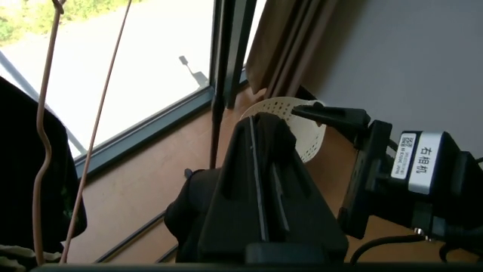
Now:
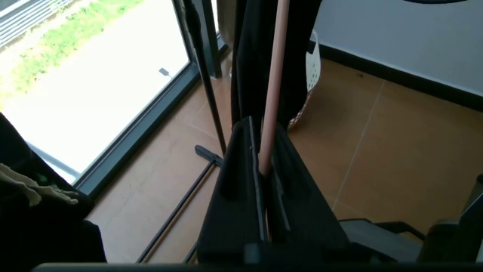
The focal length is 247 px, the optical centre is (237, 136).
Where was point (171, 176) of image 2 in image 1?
[155, 189]
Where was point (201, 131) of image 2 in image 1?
[196, 156]
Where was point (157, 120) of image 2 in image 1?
[160, 130]
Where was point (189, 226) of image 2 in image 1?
[154, 244]
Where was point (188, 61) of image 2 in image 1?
[207, 84]
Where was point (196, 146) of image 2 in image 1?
[186, 169]
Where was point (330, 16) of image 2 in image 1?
[348, 94]
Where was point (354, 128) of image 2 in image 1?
[334, 202]
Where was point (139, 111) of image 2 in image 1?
[147, 116]
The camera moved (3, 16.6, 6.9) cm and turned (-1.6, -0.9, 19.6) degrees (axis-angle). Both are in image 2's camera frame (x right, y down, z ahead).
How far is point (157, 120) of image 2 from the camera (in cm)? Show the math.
Same point in image 1: (160, 130)
Lens distortion: small
Corrected for the turn = (160, 130) rotated by (1.6, 0.9, -19.6) degrees = (165, 149)
Parallax in y = 149 - 120 = 29 px
Pixels from centre = 149 - 136 = 13 px
Depth = (focal length * move down - pixels from centre * move ahead) / parallax = (247 * 16.6 - 13 * 6.9) / 29 = (4100.2 - 89.7) / 29 = 4010.5 / 29 = 138.3 cm
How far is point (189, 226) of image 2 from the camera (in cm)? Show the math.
Same point in image 1: (154, 244)
Lens distortion: small
Corrected for the turn = (154, 244) rotated by (1.6, 0.9, -19.6) degrees = (198, 256)
Parallax in y = 256 - 226 = 30 px
Pixels from centre = 256 - 136 = 120 px
Depth = (focal length * move down - pixels from centre * move ahead) / parallax = (247 * 16.6 - 120 * 6.9) / 30 = (4100.2 - 828) / 30 = 3272.2 / 30 = 109.1 cm
